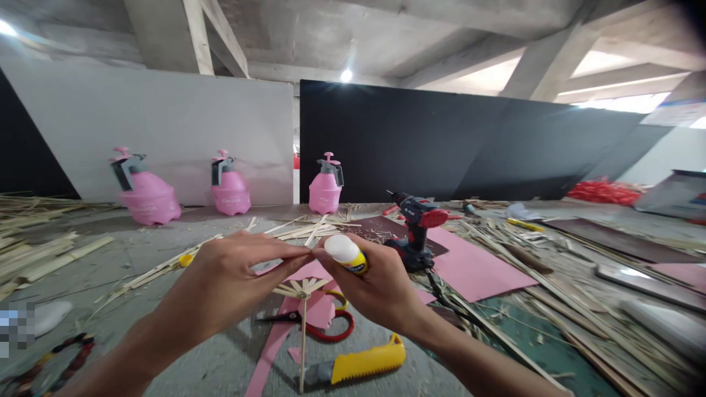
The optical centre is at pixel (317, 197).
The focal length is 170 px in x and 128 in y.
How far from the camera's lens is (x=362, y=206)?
0.819m

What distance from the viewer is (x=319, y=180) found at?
2.158ft

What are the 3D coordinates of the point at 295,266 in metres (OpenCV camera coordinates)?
(-0.021, 0.087, 0.165)

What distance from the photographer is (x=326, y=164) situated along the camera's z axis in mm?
631

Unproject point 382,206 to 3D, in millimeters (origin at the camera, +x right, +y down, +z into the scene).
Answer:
(310, 51, 830)

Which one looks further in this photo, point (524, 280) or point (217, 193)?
point (217, 193)

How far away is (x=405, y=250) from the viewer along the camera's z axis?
0.422m

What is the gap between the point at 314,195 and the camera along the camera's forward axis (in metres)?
0.685

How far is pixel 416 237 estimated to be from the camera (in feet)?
1.297

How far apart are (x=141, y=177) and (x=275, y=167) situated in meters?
0.412

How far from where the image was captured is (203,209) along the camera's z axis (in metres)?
0.721

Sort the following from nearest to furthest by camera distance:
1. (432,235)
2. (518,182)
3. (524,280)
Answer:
(524,280), (432,235), (518,182)

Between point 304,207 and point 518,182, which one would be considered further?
point 518,182

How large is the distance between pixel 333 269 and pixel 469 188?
109.7 cm

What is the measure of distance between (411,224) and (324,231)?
10.90 inches

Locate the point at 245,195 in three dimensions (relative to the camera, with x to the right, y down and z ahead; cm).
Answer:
(-27.4, -1.4, 65.5)

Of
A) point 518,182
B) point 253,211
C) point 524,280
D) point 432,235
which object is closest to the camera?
point 524,280

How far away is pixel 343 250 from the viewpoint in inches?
5.23

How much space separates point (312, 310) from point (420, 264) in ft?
0.886

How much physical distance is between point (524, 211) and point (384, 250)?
1010mm

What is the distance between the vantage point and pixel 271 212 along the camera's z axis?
71.7 cm

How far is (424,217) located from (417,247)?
0.121 meters
